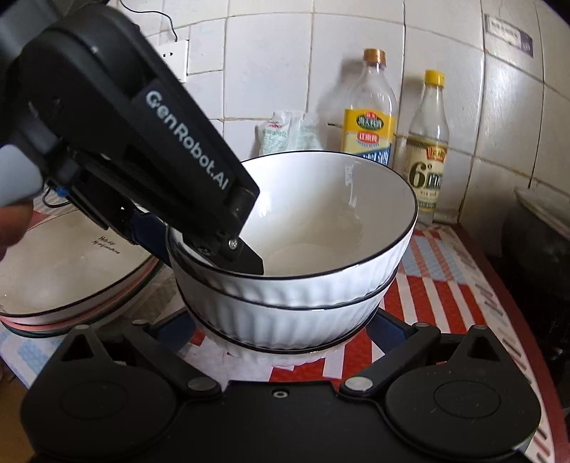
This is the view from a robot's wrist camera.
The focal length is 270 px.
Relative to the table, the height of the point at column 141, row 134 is 14.8 cm.
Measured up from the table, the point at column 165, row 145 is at 14.4 cm.
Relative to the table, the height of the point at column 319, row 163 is 11.9 cm.
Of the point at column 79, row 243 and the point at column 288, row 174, the point at column 288, row 174 is higher.
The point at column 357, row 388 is 9.8 cm above the table.
